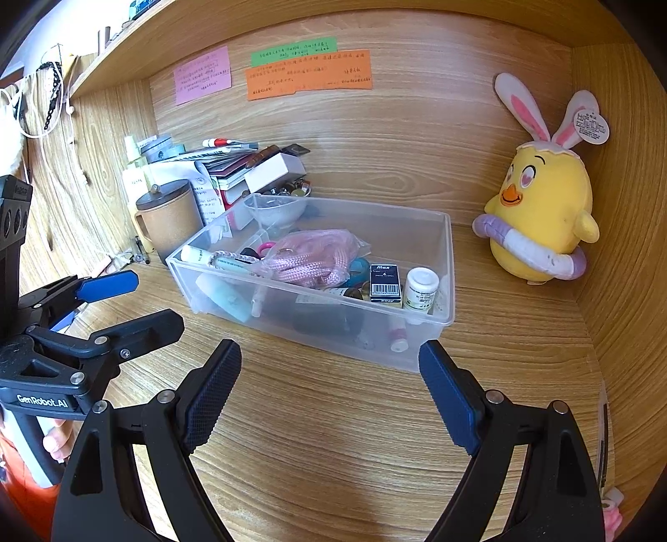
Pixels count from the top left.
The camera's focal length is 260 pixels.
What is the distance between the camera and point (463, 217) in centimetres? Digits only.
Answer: 37.2
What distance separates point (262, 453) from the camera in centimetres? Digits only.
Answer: 15.2
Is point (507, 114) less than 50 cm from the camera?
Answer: Yep.
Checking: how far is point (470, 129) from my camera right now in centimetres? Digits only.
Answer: 28.5
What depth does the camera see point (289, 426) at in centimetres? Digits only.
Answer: 17.0
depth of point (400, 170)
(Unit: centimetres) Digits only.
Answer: 36.3
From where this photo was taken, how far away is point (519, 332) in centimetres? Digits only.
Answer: 21.0
